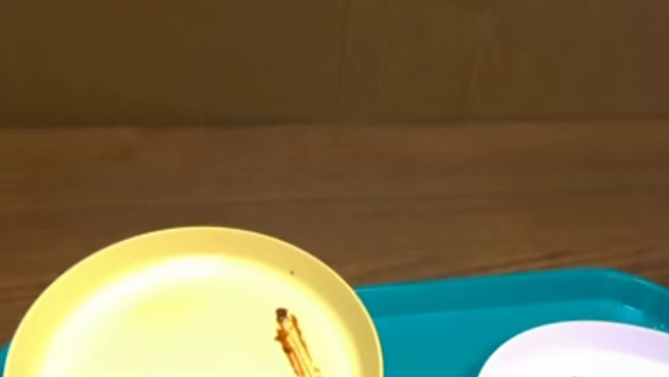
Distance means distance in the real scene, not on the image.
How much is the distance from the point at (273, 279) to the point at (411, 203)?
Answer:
about 18.3 cm
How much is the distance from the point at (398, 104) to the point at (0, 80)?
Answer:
about 41.0 cm
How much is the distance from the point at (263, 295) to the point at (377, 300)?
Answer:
about 7.2 cm
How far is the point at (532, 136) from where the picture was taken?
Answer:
about 63.9 cm
